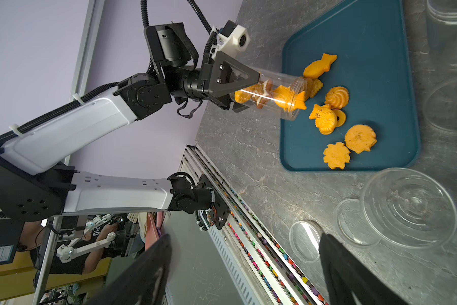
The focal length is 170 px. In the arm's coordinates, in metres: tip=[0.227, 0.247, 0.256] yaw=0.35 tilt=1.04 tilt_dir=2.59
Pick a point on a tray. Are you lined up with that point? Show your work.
Tray: pixel (359, 32)
Going straight down, the gripper lands at: (365, 218)
Offset right in the picture ≈ 0.040 m (measured in the arm's xy plane; from this camera angle, the point appears left of the landing spot)
Offset up in the picture ≈ 0.297 m
Picture right, in the arm's axes = (cos(yaw), sin(yaw)) = (cos(0.35), sin(0.35)) = (0.939, 0.343)
Picture up, in the arm's axes = (-sin(yaw), cos(yaw)) = (-0.343, 0.939)
Move = offset right × picture right + offset up × picture up = 0.040 × (0.939, 0.343) + 0.297 × (-0.343, 0.939) = (-0.064, 0.293) m
New position = tip + move = (0.227, 0.247) + (-0.064, 0.293) = (0.163, 0.540) m
Length of the move = √((-0.064)² + 0.293²) = 0.300 m
Lined up (within 0.02 m)? 0.300 ≥ 0.02, so no
